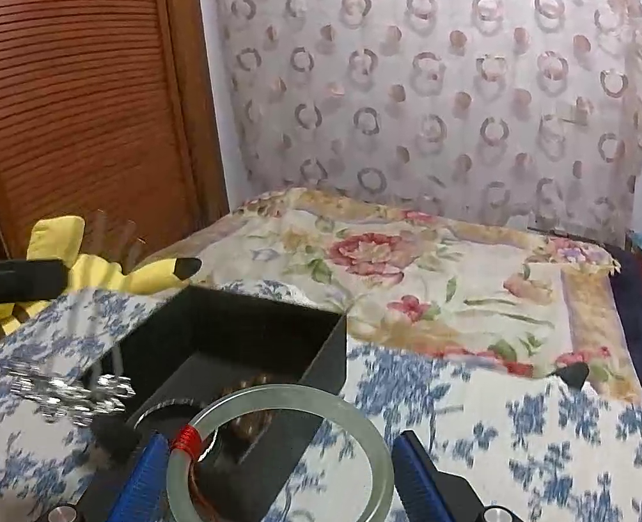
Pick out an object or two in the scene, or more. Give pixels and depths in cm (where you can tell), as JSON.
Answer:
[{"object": "pale green translucent jade bangle", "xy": [278, 478]}, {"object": "open black square jewelry box", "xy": [238, 348], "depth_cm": 28.3}, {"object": "blue-and-white floral cloth", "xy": [612, 482]}]

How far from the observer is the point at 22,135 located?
2.348 ft

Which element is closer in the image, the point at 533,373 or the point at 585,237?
the point at 533,373

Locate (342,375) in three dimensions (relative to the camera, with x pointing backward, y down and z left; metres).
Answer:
(-0.251, 0.074, -0.015)

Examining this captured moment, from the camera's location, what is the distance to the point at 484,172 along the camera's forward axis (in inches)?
73.19

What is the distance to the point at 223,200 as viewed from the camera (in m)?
2.235

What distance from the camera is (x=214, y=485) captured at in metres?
0.150

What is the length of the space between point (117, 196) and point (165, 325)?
0.947 metres

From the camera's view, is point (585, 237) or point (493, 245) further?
point (585, 237)

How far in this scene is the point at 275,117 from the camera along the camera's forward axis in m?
2.142

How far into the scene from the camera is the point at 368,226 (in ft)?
4.278

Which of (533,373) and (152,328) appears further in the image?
(533,373)

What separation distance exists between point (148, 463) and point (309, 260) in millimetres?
1005

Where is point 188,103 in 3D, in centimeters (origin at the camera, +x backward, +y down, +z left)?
(-126.9, -57.5, 44.3)

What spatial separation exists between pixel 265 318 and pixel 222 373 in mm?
58

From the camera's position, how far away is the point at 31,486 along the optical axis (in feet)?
0.584

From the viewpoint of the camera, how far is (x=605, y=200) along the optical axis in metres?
1.606

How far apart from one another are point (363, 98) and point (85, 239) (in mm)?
1521
